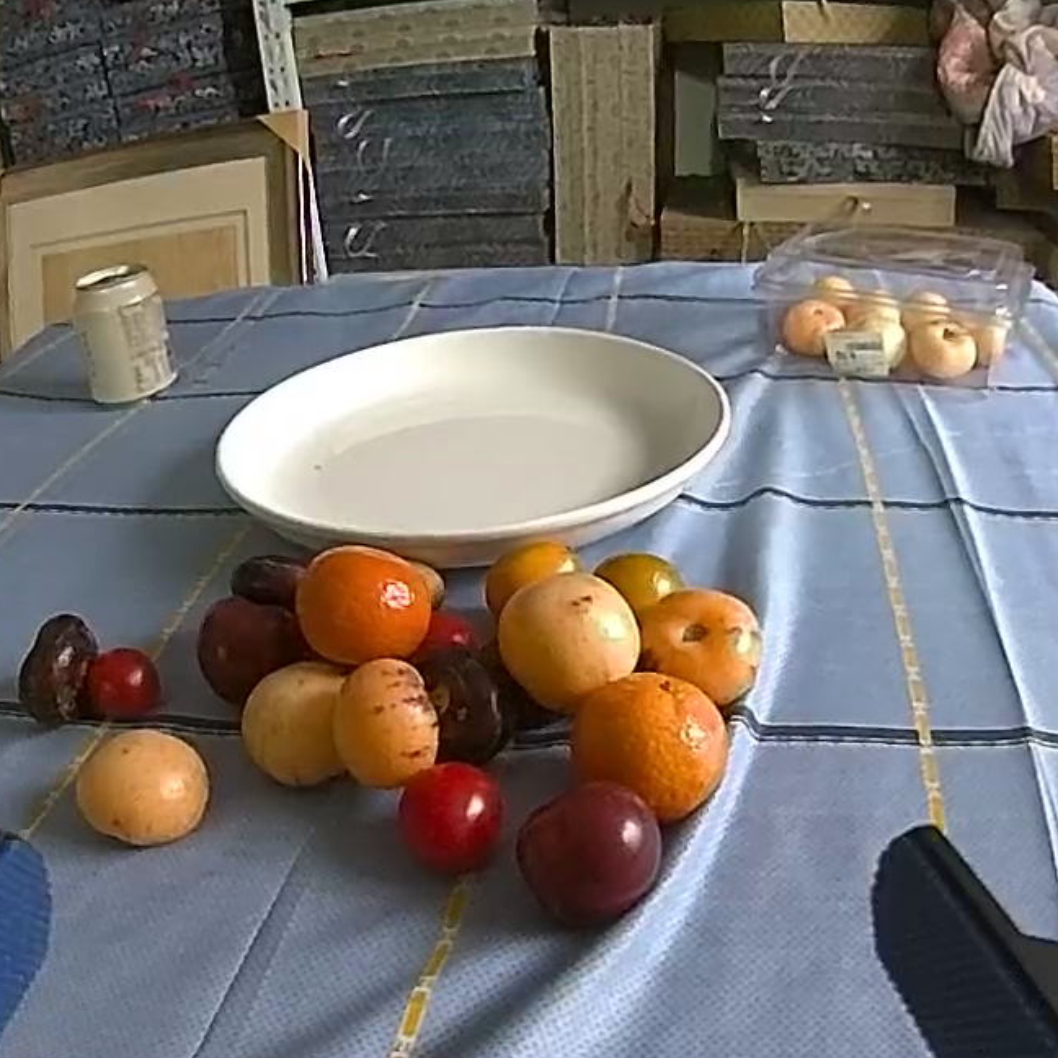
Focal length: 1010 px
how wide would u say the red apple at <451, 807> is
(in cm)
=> 3.0 centimetres
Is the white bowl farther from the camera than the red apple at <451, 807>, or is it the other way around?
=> The white bowl
